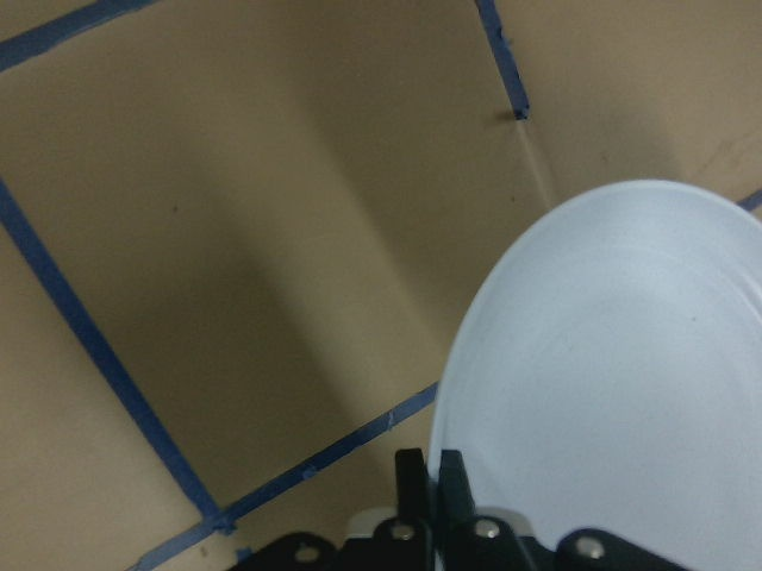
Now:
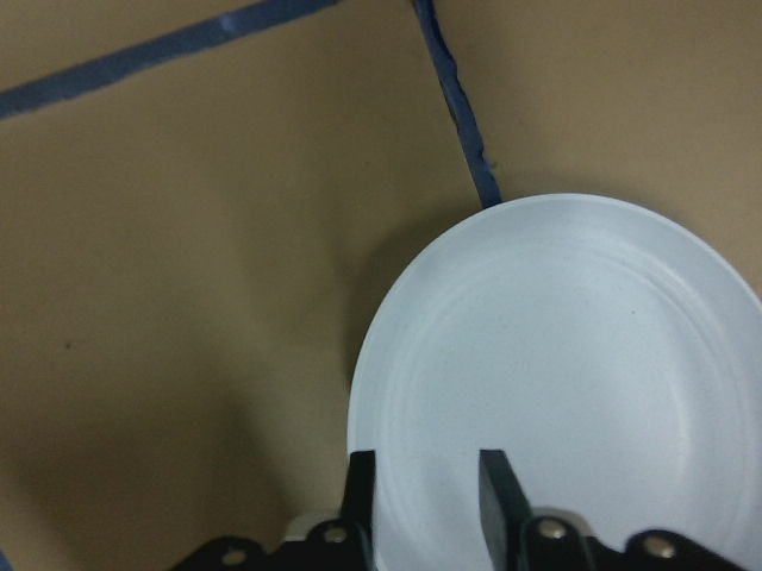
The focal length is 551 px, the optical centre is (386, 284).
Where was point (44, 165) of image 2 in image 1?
[106, 55]
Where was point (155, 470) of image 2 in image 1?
[229, 328]
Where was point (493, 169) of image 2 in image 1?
[508, 41]
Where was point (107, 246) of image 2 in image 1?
[170, 129]
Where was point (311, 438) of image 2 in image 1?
[360, 295]
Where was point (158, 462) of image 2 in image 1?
[232, 321]
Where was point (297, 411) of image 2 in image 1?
[346, 271]
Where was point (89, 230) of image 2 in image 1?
[153, 114]
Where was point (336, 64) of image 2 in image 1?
out of view
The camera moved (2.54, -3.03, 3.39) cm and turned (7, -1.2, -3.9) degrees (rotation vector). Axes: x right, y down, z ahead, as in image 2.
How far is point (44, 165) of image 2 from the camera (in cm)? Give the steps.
Match in image 1: (106, 55)
Lens distortion: small
Corrected for the turn = (106, 55) rotated by (-7, 1.2, 3.9) degrees = (145, 115)
Shift in x = 145 - 44 = 101 px
Pixels from centre = 145 - 386 = -241 px
Depth = (focal length * move right - pixels from centre * move ahead) / shift = (551 * 2.54 - (-241) * 3.39) / 101 = (1399.54 - (-816.99)) / 101 = 2216.53 / 101 = 21.9 cm
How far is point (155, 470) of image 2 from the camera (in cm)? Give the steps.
Match in image 1: (229, 328)
Lens distortion: small
Corrected for the turn = (229, 328) rotated by (-7, 1.2, 3.9) degrees = (234, 386)
Shift in y = 386 - 470 = -84 px
Pixels from centre = 386 - 284 = 102 px
Depth = (focal length * move down - pixels from centre * move ahead) / shift = (551 * (-3.03) - 102 * 3.39) / (-84) = (-1669.53 - 345.78) / (-84) = -2015.31 / (-84) = 24.0 cm
